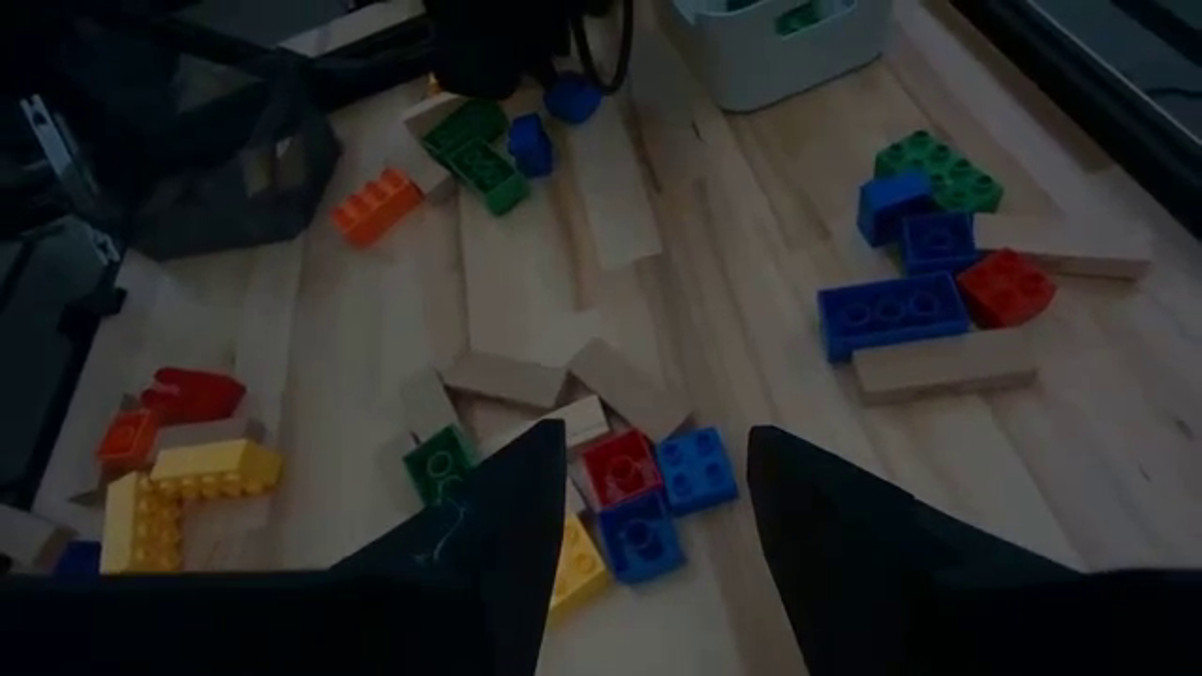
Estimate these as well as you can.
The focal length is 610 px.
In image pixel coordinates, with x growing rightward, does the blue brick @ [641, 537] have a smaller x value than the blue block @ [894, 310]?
Yes.
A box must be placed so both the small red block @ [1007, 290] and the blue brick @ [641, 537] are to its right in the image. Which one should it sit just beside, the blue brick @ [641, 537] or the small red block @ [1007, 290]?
The blue brick.
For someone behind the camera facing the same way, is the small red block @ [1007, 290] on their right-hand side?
Yes.
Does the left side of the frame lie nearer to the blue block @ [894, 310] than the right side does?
No.
